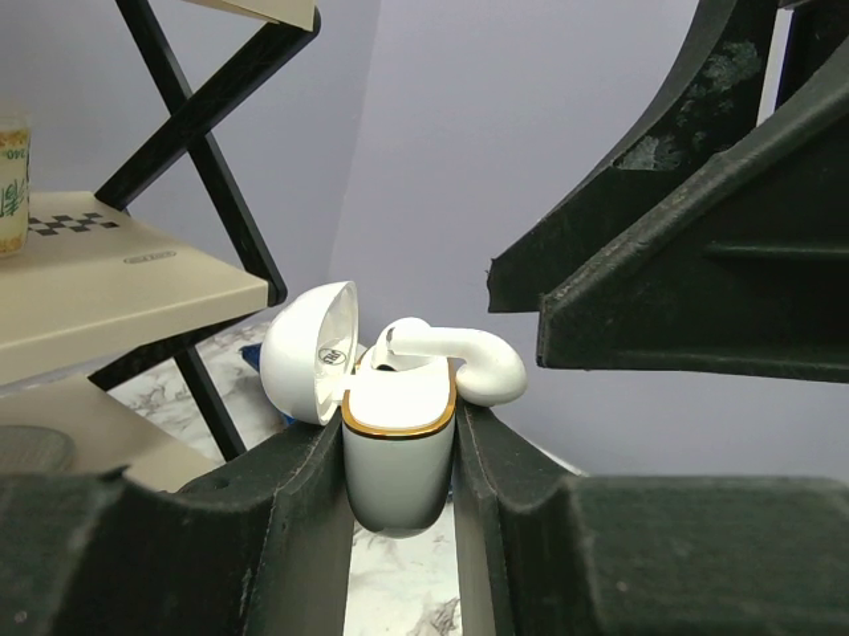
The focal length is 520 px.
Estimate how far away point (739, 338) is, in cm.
10.2
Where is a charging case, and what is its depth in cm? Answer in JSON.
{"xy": [395, 411], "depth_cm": 9.8}
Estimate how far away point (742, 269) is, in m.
0.098
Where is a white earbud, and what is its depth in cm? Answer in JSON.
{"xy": [491, 378], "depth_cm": 10.8}
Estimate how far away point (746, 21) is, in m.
0.134
